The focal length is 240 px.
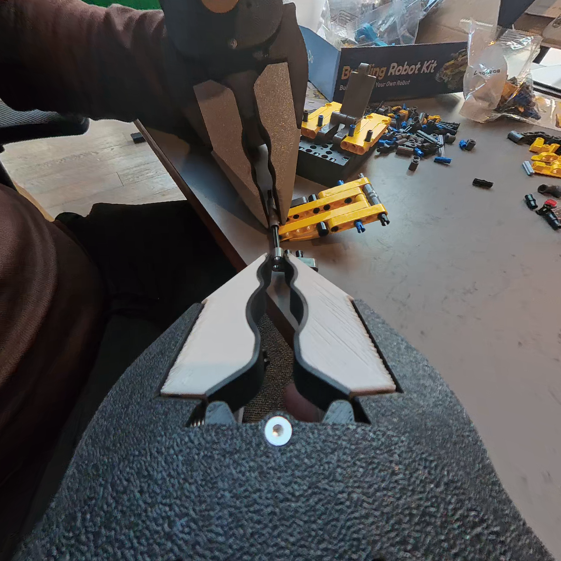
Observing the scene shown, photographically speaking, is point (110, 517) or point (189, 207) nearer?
point (110, 517)

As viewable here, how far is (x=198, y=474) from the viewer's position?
4.5 centimetres

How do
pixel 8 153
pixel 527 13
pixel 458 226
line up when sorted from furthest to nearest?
pixel 8 153, pixel 527 13, pixel 458 226

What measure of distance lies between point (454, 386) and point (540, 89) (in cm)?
57.8

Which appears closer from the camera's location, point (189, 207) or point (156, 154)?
point (156, 154)

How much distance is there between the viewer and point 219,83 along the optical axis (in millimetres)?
162

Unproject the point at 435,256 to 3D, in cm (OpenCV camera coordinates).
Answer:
(11.7, -1.8, 17.8)

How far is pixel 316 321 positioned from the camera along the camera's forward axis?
0.285 ft

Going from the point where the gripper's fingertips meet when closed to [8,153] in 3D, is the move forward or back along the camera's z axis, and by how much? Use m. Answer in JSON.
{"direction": "forward", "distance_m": 1.305}

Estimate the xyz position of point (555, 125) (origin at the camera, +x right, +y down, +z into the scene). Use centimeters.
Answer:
(36.8, -20.7, 31.5)

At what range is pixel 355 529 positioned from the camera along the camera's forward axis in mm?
39

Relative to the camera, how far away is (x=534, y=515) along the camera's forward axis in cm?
9.7

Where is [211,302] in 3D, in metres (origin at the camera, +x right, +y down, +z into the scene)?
(-0.028, 0.009, 0.095)

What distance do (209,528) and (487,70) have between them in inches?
18.76

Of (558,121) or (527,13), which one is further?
(527,13)

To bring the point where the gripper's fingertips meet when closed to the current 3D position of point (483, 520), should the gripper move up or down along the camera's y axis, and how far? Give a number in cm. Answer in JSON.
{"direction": "down", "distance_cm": 5.5}

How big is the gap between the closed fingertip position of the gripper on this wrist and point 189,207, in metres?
0.274

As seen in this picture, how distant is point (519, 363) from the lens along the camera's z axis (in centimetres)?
13.3

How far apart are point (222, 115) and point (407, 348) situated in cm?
17.5

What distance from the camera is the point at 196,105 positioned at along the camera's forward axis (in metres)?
0.156

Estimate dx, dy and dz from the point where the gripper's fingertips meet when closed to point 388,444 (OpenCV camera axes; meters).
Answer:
(0.023, 0.049, -0.103)

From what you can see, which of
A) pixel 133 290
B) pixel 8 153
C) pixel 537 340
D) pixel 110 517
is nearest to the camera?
pixel 110 517

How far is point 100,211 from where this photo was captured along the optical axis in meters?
0.348

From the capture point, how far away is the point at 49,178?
52.56 inches

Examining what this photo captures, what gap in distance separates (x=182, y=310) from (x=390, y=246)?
0.808ft

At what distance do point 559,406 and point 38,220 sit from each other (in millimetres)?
385

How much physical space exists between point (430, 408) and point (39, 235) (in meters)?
0.282
